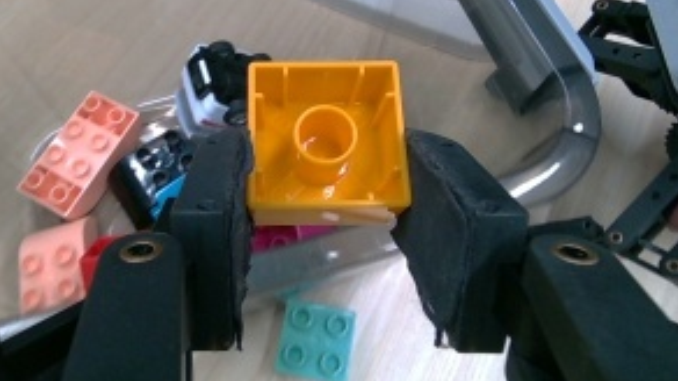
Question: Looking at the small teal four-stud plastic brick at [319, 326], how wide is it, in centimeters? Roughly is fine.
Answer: 3 centimeters

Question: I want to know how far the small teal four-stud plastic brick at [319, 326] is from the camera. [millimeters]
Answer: 224 millimeters

